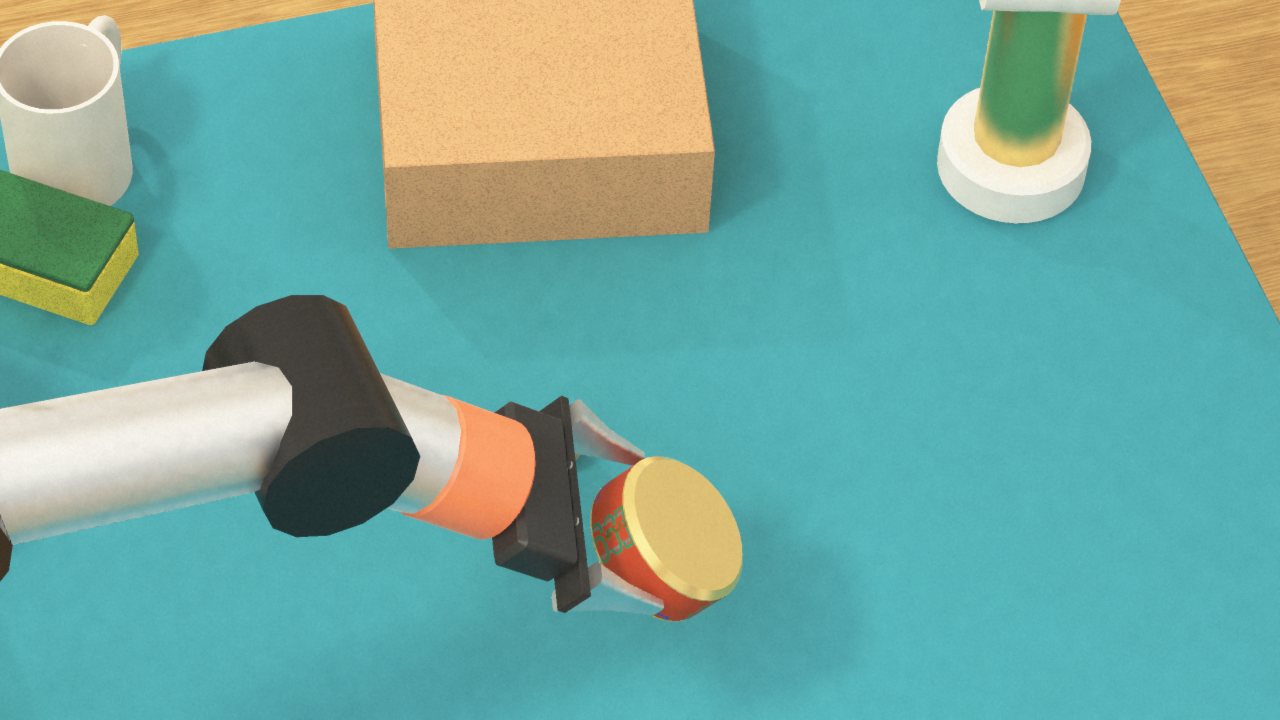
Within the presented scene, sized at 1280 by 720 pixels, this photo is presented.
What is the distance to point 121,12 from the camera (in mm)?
3135

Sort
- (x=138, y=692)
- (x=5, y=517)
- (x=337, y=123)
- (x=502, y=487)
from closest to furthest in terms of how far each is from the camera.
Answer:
(x=5, y=517) < (x=502, y=487) < (x=138, y=692) < (x=337, y=123)

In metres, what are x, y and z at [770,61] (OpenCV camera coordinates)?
(0.085, -0.195, 2.169)

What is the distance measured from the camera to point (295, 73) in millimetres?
2148

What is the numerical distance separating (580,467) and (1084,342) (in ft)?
1.064

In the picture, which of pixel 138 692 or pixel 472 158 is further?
pixel 472 158

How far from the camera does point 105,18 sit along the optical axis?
2.060 meters

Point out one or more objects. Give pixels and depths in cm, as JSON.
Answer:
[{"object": "mug", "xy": [76, 134], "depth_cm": 200.8}]

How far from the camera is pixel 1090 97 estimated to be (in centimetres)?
215.9

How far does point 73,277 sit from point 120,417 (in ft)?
1.565

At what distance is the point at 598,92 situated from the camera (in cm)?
204.1

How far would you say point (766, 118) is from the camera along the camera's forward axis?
7.014 ft

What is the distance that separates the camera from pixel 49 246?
2.002m

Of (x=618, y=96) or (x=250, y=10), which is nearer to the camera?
(x=618, y=96)

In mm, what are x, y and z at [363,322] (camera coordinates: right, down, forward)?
(-169, -23, 2024)

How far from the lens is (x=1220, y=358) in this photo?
2030 mm

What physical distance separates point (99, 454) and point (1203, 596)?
0.710 metres

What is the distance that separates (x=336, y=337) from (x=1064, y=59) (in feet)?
1.914
